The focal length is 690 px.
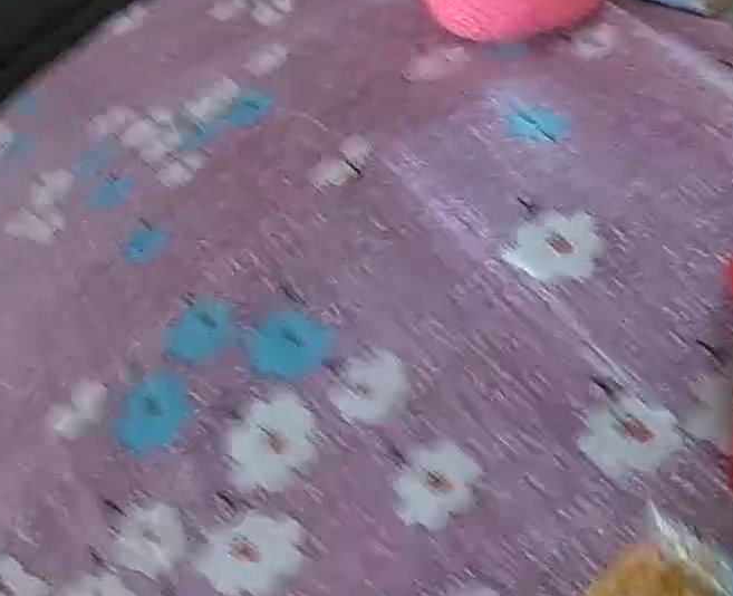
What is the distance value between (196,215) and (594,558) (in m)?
0.19

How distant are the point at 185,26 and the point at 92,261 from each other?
7.37 inches

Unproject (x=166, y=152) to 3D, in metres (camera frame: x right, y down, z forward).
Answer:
(-0.093, -0.070, 0.307)

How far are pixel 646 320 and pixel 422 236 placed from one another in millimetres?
66

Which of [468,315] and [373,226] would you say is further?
[373,226]

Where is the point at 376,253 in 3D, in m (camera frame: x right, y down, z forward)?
(0.003, -0.012, 0.193)

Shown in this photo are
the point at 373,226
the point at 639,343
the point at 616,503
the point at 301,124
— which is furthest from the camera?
the point at 301,124

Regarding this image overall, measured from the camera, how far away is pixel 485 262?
180 mm

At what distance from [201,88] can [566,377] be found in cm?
25.7

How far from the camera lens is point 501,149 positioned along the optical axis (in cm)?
21.1

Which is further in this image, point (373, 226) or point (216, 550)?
point (373, 226)

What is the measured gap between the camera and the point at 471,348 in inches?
6.56

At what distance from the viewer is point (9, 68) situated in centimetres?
110.7

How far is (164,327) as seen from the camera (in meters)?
0.20

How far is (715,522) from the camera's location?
0.12m

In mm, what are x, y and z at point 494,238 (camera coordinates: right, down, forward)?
(34, -17, 184)

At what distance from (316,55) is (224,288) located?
0.530ft

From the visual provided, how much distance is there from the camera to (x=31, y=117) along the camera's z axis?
413 millimetres

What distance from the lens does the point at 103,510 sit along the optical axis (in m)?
0.17

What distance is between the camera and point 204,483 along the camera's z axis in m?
0.17

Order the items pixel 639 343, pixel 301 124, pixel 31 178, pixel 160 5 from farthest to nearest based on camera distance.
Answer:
pixel 160 5, pixel 31 178, pixel 301 124, pixel 639 343

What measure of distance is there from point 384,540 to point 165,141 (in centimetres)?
23.5

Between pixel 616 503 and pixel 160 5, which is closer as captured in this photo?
pixel 616 503
